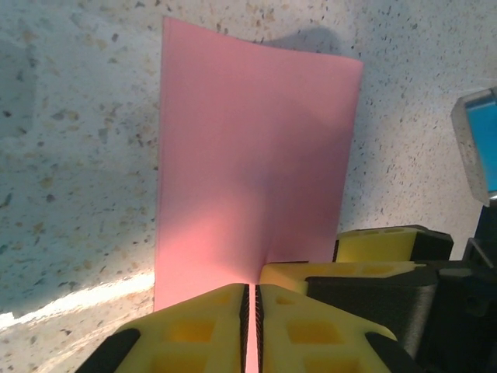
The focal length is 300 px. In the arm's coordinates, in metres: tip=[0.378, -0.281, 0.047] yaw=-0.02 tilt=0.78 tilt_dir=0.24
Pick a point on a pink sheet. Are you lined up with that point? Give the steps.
Pink sheet: pixel (258, 116)
Where the gripper would land if it went straight down: (189, 254)
Offset right in the picture ≈ 0.036 m
Offset up in the picture ≈ 0.051 m
Picture right, in the arm's axes = (cos(yaw), sin(yaw)) = (cos(-0.02), sin(-0.02)) = (1.000, -0.020)
Picture up, in the arm's axes = (-sin(yaw), cos(yaw)) = (0.020, 1.000)
Move = offset right · picture right + offset up · picture up = 0.036 · (1.000, -0.020) + 0.051 · (0.020, 1.000) = (0.037, 0.050) m
New position = tip + move = (0.378, -0.281) + (0.037, 0.050) = (0.415, -0.231) m
Distance to move = √(0.037² + 0.050²) = 0.062 m
Lined up (within 0.02 m)? 0.062 ≥ 0.02, so no
